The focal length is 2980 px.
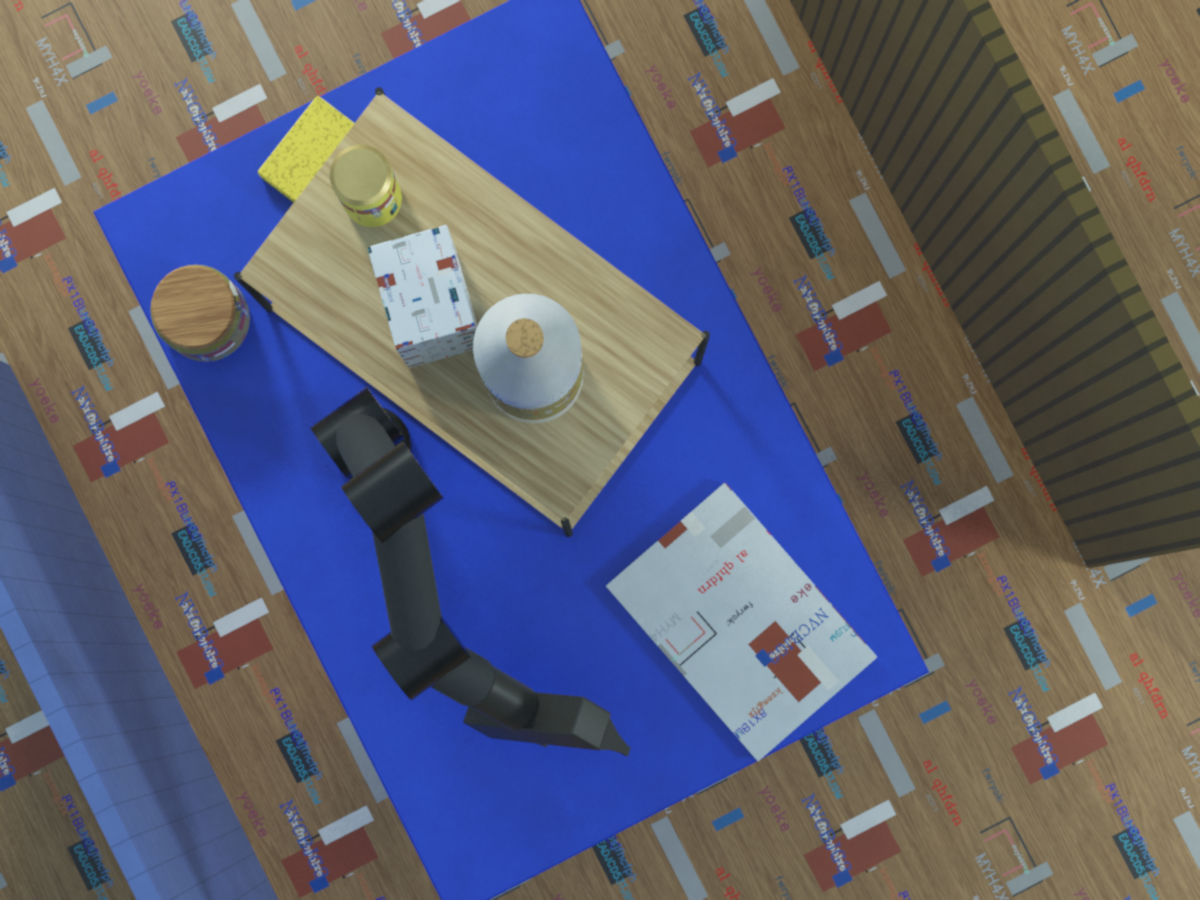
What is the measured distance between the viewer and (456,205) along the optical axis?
2.67 metres

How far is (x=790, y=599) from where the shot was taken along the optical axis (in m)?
2.88

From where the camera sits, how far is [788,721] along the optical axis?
2875 millimetres

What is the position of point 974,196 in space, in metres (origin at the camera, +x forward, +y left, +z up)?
(3.053, -0.384, 0.260)

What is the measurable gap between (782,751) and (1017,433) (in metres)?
0.47

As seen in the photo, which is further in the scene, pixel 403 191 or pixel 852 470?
pixel 852 470

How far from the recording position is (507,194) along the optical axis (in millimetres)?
2673

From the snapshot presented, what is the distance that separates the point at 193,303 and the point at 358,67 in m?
0.80

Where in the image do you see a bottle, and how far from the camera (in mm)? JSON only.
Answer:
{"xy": [529, 357], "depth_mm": 2366}

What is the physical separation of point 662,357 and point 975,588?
0.95m

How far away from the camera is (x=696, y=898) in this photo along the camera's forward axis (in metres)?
3.48

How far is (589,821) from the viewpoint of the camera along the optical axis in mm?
2881

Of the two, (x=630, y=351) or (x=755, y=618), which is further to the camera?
(x=755, y=618)

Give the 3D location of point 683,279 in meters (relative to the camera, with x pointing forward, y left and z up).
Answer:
(2.917, -0.082, 0.167)

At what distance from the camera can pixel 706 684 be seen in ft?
9.44

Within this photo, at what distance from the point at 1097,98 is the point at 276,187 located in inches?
44.20

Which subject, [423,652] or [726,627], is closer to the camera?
[423,652]

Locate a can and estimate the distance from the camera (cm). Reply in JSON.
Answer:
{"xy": [366, 185], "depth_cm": 253.8}

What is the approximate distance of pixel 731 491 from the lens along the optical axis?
2891 mm
